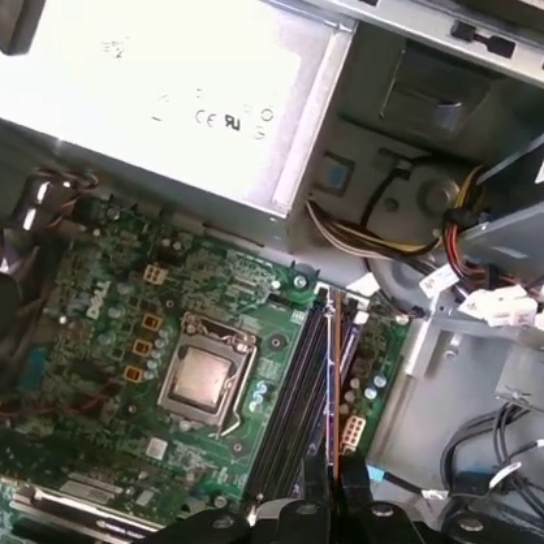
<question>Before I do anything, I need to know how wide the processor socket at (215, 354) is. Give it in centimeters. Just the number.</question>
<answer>4.8</answer>
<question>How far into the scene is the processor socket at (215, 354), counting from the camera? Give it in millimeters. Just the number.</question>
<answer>338</answer>
